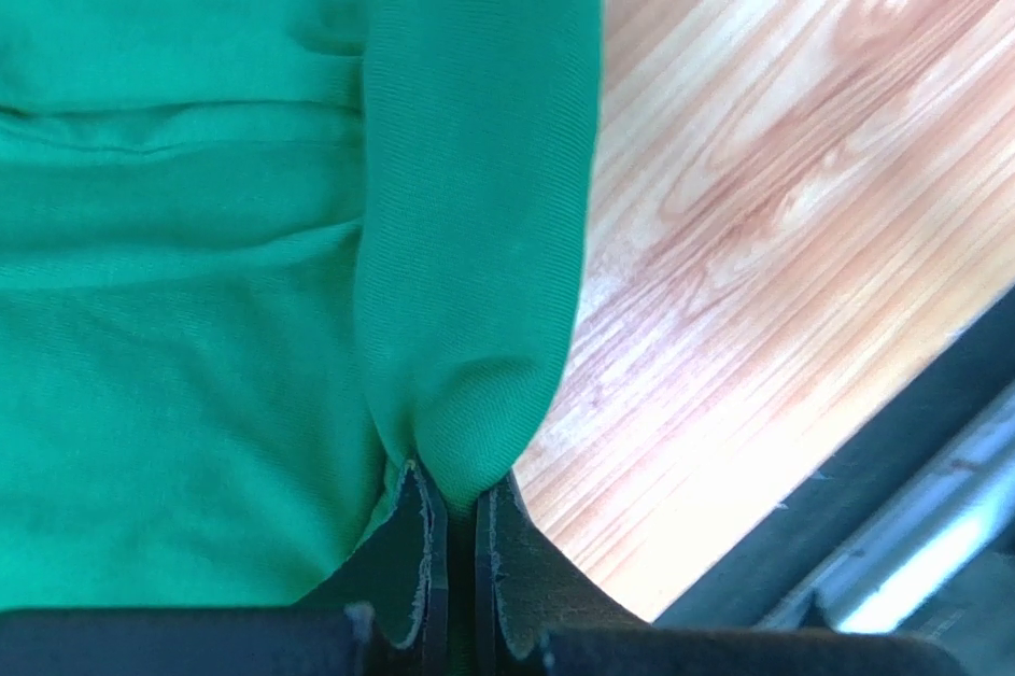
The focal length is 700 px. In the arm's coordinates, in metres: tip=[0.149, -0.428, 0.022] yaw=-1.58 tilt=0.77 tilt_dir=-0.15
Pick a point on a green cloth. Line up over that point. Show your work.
Green cloth: pixel (179, 227)
Where the gripper would land: (457, 469)
Offset right in the picture ≈ -0.060 m
Offset up in the picture ≈ 0.053 m
Picture right, in the arm's axes = (cos(yaw), sin(yaw)) = (cos(-1.58), sin(-1.58)) = (-0.009, -1.000)
Picture up, in the arm's axes = (-sin(yaw), cos(yaw)) = (1.000, -0.009)
Move = offset right * picture right + offset up * picture up = -0.060 * (-0.009, -1.000) + 0.053 * (1.000, -0.009) = (0.054, 0.060) m
Goal = tip + move = (0.149, -0.428) + (0.054, 0.060) = (0.203, -0.368) m
Length of the move = sqrt(0.054^2 + 0.060^2) = 0.081 m
Already lined up (within 0.02 m)? 0.081 >= 0.02, so no
